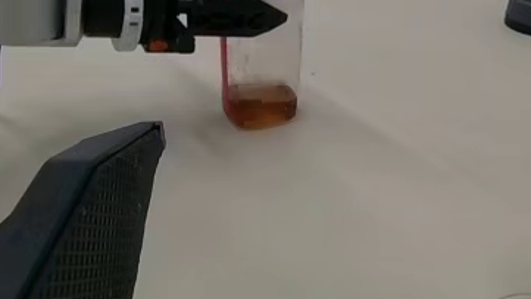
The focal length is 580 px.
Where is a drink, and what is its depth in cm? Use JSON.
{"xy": [252, 106], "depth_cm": 42.2}
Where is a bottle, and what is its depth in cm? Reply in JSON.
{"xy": [261, 67], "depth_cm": 40.9}
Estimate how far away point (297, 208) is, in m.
0.36
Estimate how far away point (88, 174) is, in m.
0.07
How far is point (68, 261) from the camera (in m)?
0.07
